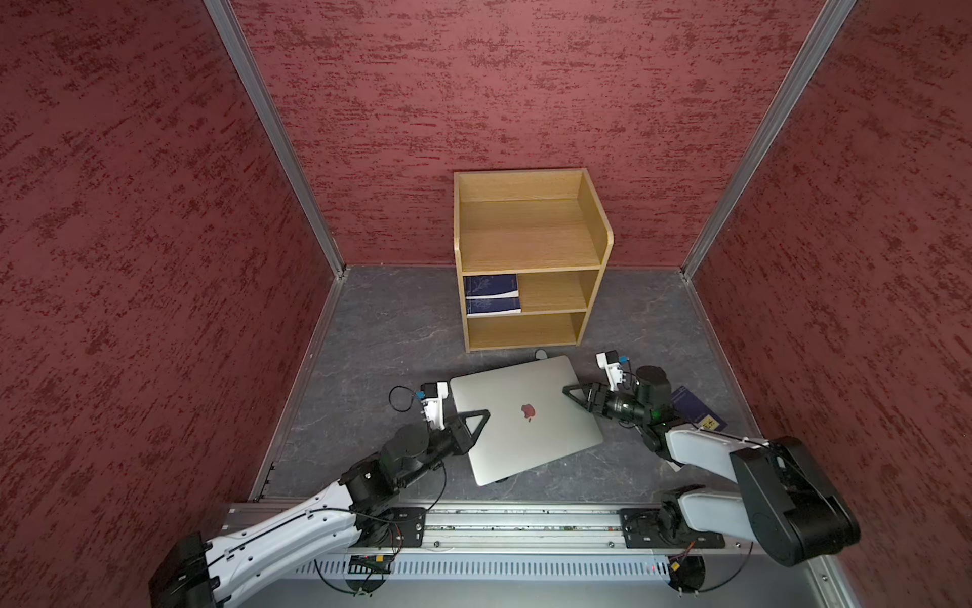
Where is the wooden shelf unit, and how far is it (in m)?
(532, 246), 0.828 m
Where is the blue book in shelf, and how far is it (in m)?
(485, 295), 0.903 m
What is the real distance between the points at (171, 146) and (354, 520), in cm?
69.2
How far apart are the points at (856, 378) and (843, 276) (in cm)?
19.5
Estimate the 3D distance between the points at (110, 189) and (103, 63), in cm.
17.4
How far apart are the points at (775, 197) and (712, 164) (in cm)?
17.6
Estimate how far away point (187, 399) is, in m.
0.660
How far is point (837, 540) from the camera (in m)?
0.417
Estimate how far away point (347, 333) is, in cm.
106.1
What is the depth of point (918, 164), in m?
0.594
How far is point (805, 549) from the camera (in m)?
0.412
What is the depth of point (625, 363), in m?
0.814
